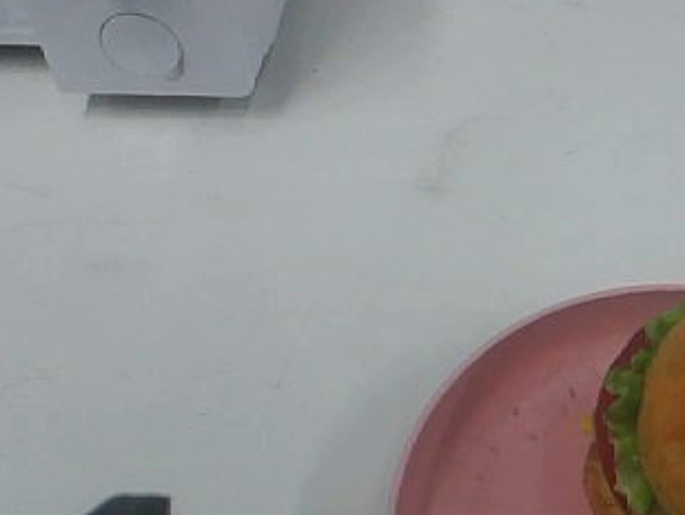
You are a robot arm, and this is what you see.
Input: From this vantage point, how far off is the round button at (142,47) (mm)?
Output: 497 mm
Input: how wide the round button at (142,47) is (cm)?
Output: 3.5 cm
